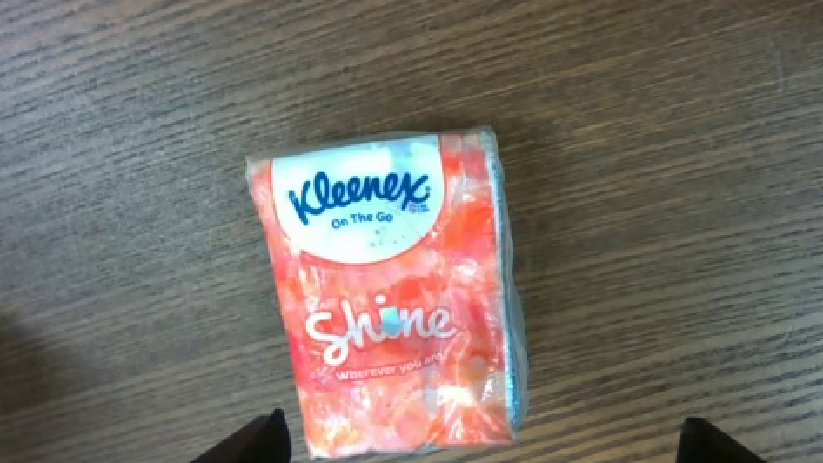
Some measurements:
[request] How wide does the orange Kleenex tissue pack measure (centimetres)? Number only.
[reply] 5.2
